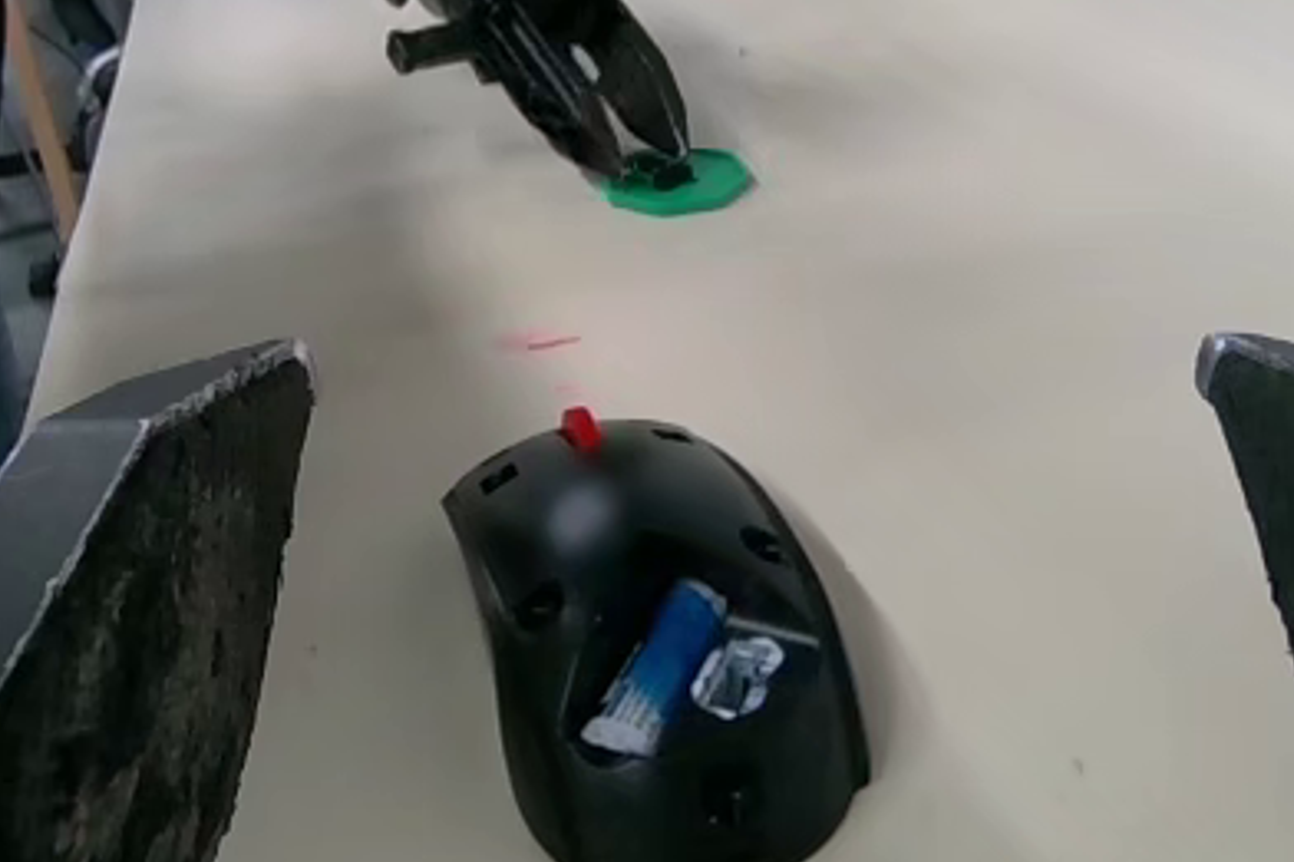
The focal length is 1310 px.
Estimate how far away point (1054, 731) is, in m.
0.22
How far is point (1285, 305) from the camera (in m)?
0.34
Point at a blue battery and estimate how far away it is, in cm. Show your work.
Location: (651, 685)
Edge pixels: (613, 750), (712, 591)
Apparent span = √((712 - 613)² + (750 - 591)²) = 187 px
Real span ≈ 3.1 cm
Distance = focal length × real span / apparent span = 1310 × 3.1 / 187 = 21.7 cm
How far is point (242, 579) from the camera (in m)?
0.08
